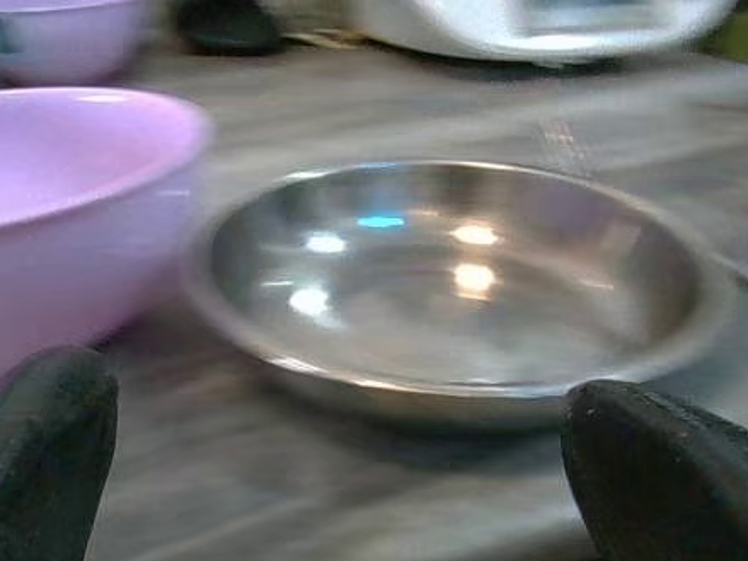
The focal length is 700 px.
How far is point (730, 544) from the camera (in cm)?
6.6
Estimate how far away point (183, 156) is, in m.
0.185
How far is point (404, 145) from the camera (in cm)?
39.4
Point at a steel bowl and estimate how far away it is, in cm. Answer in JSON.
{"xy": [409, 292], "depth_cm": 24.1}
